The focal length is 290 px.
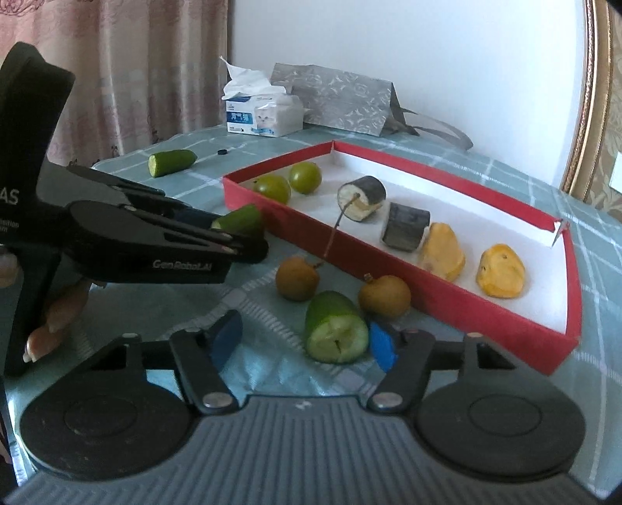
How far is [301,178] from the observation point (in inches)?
11.32

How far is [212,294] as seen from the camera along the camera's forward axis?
18.4cm

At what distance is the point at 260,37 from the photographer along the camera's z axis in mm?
888

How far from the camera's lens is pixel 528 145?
0.540m

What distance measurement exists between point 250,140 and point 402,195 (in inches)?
11.92

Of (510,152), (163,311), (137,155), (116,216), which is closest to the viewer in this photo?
(116,216)

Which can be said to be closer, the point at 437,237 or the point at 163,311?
the point at 163,311

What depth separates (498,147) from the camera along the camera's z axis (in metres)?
0.600

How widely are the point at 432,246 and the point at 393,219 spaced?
0.035m

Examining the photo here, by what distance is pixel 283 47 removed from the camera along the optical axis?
855 millimetres

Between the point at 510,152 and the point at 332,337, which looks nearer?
the point at 332,337

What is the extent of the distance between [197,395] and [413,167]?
334 millimetres

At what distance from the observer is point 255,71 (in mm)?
468

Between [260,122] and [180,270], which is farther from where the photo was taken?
[260,122]

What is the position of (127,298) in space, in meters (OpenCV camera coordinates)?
(-0.124, 0.036, 0.175)

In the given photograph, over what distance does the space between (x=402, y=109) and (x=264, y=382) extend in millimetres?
588

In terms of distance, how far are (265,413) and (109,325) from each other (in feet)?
0.518

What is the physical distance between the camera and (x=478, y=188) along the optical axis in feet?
0.916

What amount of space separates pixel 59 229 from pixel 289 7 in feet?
3.509

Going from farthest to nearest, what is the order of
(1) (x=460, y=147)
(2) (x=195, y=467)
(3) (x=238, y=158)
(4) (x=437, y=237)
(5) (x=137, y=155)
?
1. (1) (x=460, y=147)
2. (5) (x=137, y=155)
3. (3) (x=238, y=158)
4. (4) (x=437, y=237)
5. (2) (x=195, y=467)

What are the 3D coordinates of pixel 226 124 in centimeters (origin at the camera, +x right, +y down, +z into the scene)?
(-17.5, -28.0, 60.2)

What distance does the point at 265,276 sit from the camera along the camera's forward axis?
7.94 inches

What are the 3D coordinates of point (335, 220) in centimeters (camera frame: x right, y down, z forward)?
(2.8, -2.5, 26.2)
